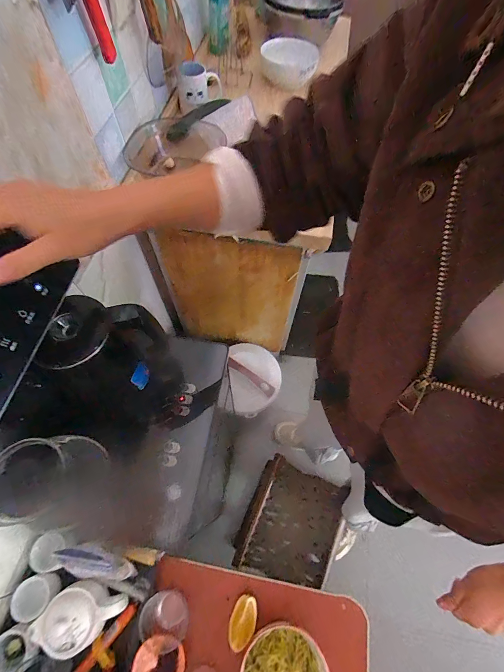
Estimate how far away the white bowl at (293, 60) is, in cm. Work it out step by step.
Edges: (260, 64), (318, 64)
Physical size ≈ 18.3 cm
Size in the image = 318 − 260 = 58 px
Focal length ≈ 310 px
Depth = focal length × physical size / size in the image = 310 × 18.3 / 58 = 97.8 cm
